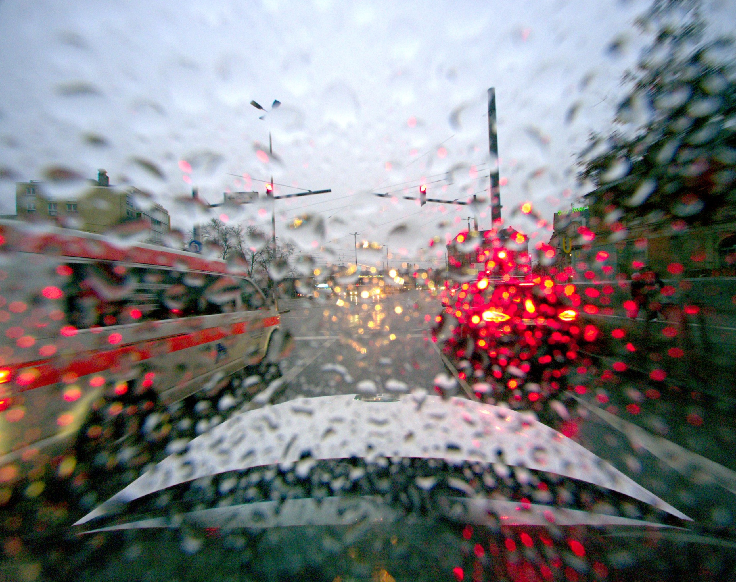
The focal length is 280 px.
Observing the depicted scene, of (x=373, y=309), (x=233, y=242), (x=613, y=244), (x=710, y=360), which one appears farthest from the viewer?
(x=373, y=309)

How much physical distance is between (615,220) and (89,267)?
25.4 feet

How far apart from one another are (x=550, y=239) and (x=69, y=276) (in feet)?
46.8

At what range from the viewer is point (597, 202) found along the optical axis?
18.3 ft

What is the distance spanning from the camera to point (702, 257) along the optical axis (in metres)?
22.9

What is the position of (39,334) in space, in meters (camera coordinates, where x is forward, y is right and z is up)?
(1.98, -2.39, -0.32)

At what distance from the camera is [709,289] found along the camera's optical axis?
456 inches

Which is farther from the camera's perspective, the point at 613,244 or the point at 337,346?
the point at 613,244

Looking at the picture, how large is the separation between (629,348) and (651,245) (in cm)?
2968

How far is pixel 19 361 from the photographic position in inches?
73.3

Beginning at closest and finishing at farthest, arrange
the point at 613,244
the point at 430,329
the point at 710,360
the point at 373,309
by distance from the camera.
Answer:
the point at 710,360
the point at 430,329
the point at 613,244
the point at 373,309

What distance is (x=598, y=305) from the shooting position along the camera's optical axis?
1569 centimetres

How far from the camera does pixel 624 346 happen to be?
6.18m

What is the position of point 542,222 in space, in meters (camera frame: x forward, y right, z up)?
(12.03, 7.40, 2.86)

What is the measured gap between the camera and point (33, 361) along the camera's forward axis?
1.94 m

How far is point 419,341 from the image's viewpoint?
8.21 meters

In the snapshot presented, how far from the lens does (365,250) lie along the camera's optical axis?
60357 millimetres

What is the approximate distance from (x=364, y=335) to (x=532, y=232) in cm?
900

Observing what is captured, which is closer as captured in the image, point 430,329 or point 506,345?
point 506,345

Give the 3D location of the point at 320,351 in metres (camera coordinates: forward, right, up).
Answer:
(6.94, -1.34, -1.55)

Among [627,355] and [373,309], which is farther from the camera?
[373,309]

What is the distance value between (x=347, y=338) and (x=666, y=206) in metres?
7.69

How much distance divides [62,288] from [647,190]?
7388 millimetres
